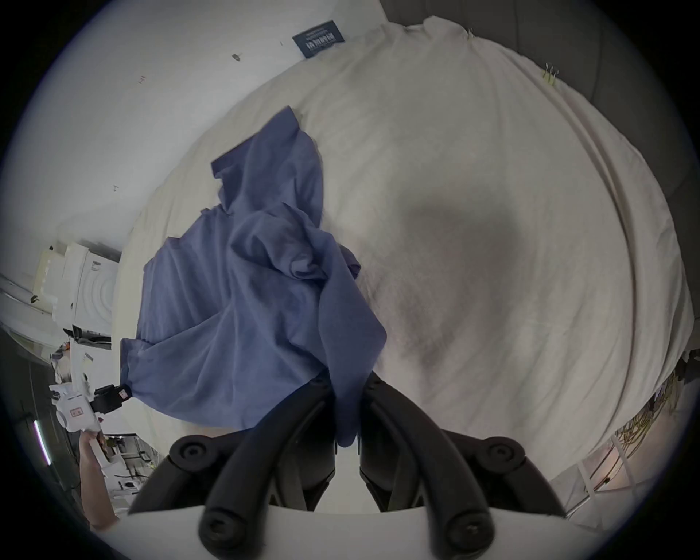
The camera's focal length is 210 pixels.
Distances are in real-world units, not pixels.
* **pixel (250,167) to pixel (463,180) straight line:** 25 centimetres
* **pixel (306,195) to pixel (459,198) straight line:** 15 centimetres
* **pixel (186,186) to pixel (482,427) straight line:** 70 centimetres
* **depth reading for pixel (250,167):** 23 centimetres
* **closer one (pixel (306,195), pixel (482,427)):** Pixel (482,427)
